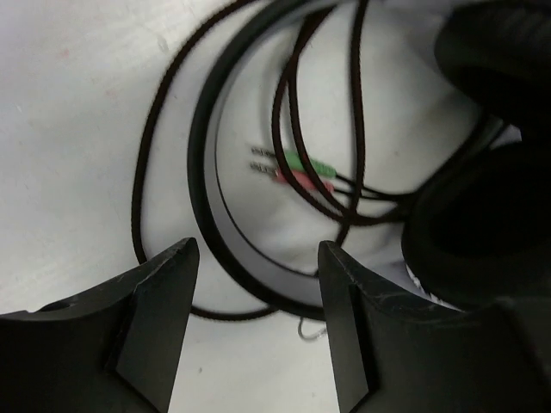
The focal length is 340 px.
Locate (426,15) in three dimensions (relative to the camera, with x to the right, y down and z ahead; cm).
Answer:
(7.8, -9.6, 16.5)

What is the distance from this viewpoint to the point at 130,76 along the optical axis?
0.478 ft

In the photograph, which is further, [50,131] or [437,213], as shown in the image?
[437,213]

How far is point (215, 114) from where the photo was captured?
0.143 metres

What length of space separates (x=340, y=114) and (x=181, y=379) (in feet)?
0.612

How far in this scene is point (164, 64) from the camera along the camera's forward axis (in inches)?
5.79

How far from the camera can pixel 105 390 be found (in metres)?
0.072

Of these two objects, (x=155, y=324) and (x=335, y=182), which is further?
(x=335, y=182)

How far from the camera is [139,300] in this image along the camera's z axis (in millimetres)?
86

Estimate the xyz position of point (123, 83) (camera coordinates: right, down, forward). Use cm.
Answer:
(-6.3, -5.5, 14.6)

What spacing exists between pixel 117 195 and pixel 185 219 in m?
0.035

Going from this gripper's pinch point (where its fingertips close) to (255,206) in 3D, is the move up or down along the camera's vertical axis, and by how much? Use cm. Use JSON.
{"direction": "up", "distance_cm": 1.9}

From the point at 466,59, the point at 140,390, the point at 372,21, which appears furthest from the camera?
the point at 372,21

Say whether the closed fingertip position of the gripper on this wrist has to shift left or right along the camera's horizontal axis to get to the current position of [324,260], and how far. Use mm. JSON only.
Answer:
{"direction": "right", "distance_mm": 26}

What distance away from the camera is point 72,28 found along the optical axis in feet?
0.442

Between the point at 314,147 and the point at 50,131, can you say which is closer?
the point at 50,131

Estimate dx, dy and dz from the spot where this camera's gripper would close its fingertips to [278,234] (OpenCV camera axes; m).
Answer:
(0.011, -0.003, 0.042)

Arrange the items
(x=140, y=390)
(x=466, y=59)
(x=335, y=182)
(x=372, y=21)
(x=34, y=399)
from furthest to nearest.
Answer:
(x=335, y=182) → (x=372, y=21) → (x=466, y=59) → (x=140, y=390) → (x=34, y=399)

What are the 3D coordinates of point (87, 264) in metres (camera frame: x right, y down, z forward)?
(-0.093, 0.028, 0.172)

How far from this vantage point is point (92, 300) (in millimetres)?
82

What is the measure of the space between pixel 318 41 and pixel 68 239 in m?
0.154

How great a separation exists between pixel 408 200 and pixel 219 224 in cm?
11.4

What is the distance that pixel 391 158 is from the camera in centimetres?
19.0

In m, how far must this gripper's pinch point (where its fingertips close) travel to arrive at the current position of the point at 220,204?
0.037

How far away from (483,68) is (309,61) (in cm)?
7.3

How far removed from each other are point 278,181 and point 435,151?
0.095 metres

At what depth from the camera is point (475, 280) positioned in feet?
0.460
